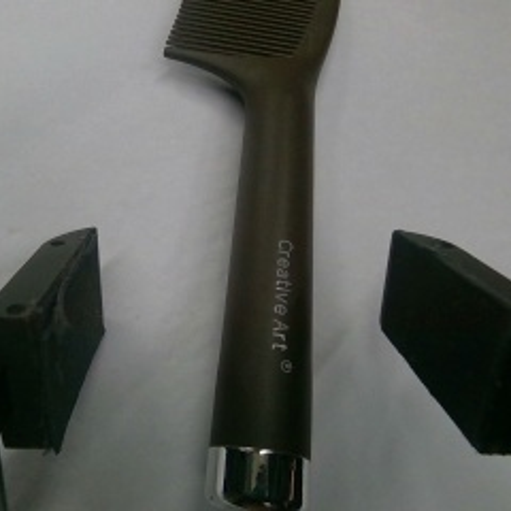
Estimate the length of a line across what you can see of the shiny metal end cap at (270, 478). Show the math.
Physical span ≈ 1.9 cm
Opposite edges: (207, 477), (307, 479)
Span in the image = √((307 − 207)² + (479 − 477)²) = 100 px
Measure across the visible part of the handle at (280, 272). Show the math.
Physical span ≈ 1.8 cm
Opposite edges: (230, 272), (309, 273)
Span in the image = √((309 − 230)² + (273 − 272)²) = 79 px
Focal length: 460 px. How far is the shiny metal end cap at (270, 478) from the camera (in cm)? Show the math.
Distance = focal length × physical span / span in the image = 460 × 1.9 / 100 = 8.7 cm
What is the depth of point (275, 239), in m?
0.106
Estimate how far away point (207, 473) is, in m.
0.090
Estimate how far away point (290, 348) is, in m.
0.095
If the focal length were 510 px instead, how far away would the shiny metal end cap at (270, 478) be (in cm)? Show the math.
Distance = focal length × physical span / span in the image = 510 × 1.9 / 100 = 9.7 cm
